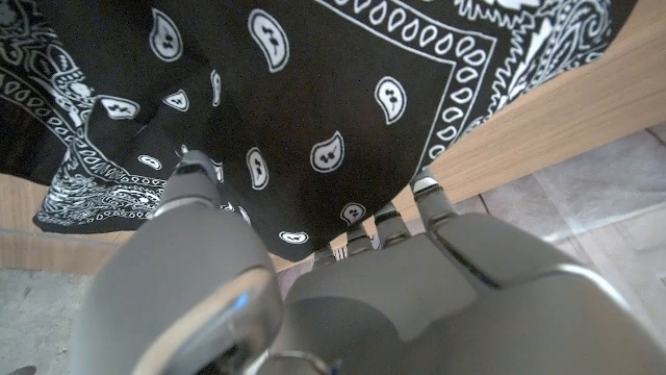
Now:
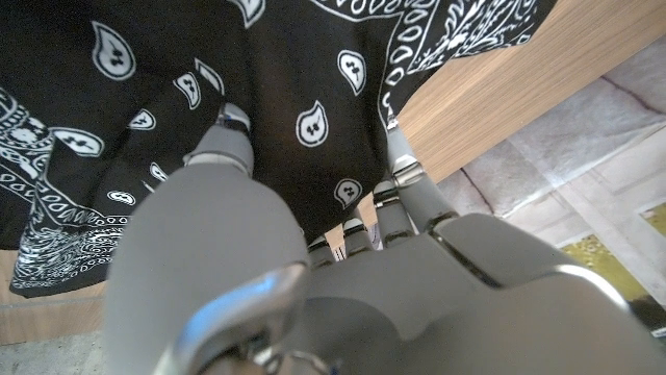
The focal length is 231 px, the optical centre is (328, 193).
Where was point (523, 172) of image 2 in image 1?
[543, 211]
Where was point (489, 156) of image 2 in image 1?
[510, 188]
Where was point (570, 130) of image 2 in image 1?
[602, 178]
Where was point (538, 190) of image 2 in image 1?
[555, 232]
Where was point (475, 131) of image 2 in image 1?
[499, 160]
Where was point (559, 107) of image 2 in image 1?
[594, 152]
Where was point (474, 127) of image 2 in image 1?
[499, 155]
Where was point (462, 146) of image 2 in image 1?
[484, 172]
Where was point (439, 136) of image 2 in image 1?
[462, 158]
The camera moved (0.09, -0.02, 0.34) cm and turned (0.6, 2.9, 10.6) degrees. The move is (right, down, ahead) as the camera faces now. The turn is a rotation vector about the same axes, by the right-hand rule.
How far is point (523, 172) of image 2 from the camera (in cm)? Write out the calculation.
In image 1: (543, 211)
Lens distortion: small
Without the rotation = (543, 211) rotated by (-0.6, -2.9, -10.6) degrees = (522, 176)
Disparity in y = 176 - 172 = 4 px, too small to triangulate
Depth by eye ≈ 33.7 cm
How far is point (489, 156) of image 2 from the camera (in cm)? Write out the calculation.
In image 1: (510, 188)
Lens distortion: small
Without the rotation = (510, 188) rotated by (-0.6, -2.9, -10.6) degrees = (488, 159)
Disparity in y = 159 - 156 = 3 px, too small to triangulate
Depth by eye ≈ 37.2 cm
